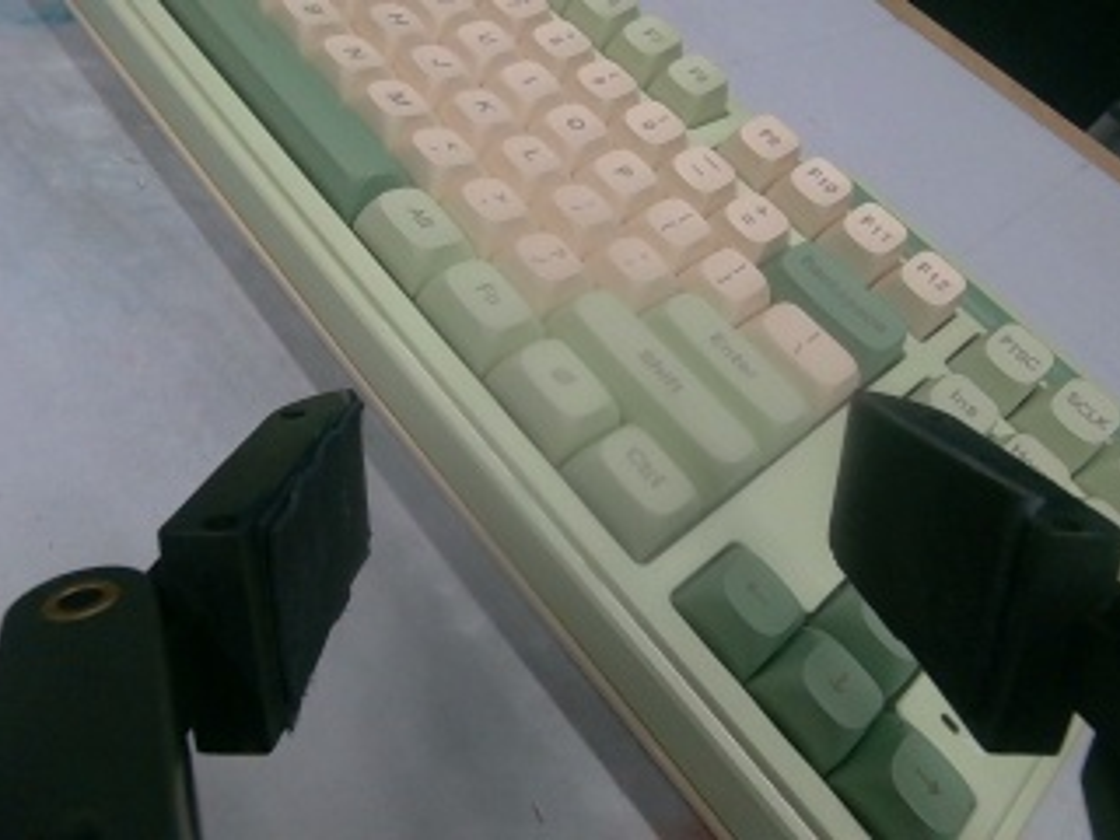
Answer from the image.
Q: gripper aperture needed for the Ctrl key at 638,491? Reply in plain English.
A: For the Ctrl key at 638,491, the width is 0.8 inches.
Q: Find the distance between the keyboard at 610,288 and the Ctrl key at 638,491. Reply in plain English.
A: The segment joining the keyboard at 610,288 and the Ctrl key at 638,491 has a length of 2.0 inches.
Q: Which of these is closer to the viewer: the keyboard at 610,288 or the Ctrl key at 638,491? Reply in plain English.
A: The nearer to the camera, of the keyboard at 610,288 and the Ctrl key at 638,491, is the Ctrl key.
